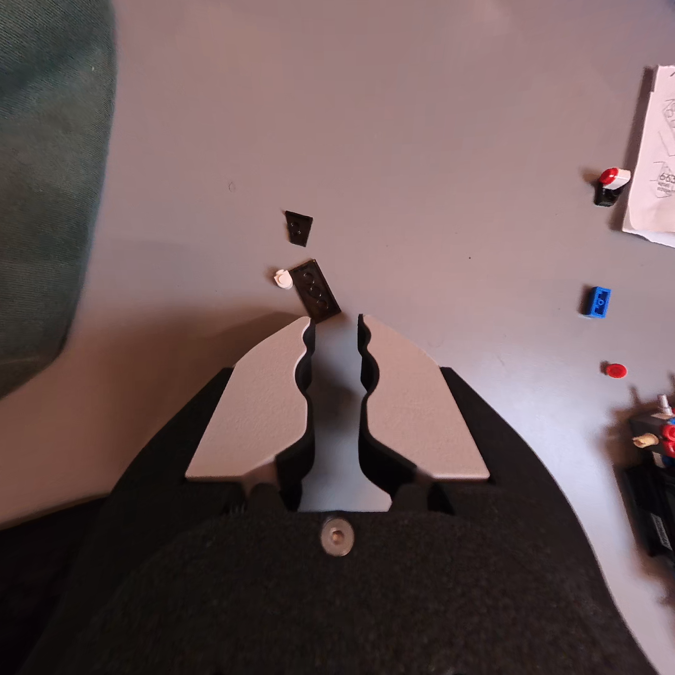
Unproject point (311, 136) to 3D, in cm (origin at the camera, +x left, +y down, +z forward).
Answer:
(1.4, -11.1, 15.6)

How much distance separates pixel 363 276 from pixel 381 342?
6.0 cm

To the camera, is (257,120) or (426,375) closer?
(426,375)

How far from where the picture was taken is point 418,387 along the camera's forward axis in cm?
8.7

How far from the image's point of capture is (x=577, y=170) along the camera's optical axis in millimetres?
159

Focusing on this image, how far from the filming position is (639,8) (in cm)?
16.1

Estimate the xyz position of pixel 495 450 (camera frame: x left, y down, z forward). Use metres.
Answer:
(-0.038, 0.027, 0.068)

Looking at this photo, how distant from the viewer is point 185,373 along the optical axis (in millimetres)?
152

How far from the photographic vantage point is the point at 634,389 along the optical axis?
15.7 cm

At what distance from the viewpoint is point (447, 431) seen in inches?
2.87

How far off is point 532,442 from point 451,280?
0.100m

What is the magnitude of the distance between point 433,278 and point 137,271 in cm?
16.1

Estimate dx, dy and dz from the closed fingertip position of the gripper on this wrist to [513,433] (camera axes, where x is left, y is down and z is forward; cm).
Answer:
(-4.5, 3.3, -7.2)

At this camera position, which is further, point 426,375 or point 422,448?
point 426,375

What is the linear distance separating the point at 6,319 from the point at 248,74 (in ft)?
0.554

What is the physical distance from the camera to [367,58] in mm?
158

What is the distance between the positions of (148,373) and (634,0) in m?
0.343

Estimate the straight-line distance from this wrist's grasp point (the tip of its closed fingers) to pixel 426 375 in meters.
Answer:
0.064

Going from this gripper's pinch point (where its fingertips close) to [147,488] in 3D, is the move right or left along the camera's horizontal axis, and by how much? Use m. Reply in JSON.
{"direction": "left", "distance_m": 0.040}

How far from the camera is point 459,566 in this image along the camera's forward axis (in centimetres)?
4.6

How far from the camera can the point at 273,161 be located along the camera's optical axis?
0.156 m

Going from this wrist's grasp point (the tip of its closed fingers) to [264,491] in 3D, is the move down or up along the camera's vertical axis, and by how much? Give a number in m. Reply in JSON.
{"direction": "down", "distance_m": 0.040}

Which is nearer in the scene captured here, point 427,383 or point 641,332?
point 427,383

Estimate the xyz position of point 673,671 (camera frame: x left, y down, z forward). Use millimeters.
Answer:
(-183, 182, 154)

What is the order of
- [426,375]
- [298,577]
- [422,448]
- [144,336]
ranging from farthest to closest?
[144,336]
[426,375]
[422,448]
[298,577]

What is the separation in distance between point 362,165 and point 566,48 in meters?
0.135

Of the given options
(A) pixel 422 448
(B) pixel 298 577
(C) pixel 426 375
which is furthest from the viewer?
(C) pixel 426 375
